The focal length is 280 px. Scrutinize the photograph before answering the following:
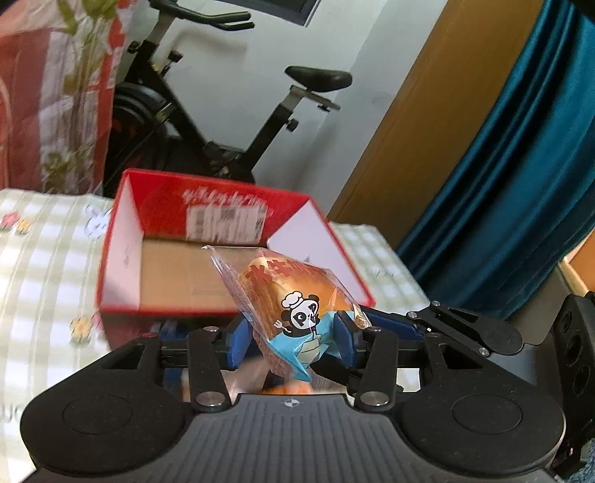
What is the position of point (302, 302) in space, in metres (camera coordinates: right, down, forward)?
(0.005, 0.027, 0.148)

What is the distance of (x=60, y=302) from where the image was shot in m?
0.272

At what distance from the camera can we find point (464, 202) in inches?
33.08

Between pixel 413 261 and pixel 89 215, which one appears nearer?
pixel 89 215

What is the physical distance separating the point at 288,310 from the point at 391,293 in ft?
1.614

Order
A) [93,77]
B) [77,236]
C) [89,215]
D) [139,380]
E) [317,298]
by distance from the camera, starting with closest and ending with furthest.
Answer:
1. [139,380]
2. [317,298]
3. [77,236]
4. [89,215]
5. [93,77]

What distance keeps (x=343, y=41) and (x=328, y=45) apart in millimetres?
78

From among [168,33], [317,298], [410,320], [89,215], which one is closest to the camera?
[317,298]

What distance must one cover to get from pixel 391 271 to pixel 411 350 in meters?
0.592

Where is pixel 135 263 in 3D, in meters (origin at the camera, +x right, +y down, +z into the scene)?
(-0.214, 0.015, 0.334)

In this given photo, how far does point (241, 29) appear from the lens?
0.858 metres

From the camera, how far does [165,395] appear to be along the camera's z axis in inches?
2.26

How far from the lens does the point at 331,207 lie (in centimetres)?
101.1

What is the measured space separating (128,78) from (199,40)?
15.12 inches

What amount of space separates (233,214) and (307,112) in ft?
3.320

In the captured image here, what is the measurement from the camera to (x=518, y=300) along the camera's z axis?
18.08 inches

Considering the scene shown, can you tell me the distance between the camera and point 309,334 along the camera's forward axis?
144mm

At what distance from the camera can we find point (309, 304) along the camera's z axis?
0.148m

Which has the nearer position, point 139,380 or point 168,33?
point 139,380

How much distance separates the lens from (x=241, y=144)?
128.9 centimetres

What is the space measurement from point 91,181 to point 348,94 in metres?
1.107

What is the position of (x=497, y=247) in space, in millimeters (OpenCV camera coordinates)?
(610, -14, 667)

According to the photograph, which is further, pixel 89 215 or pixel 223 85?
pixel 223 85
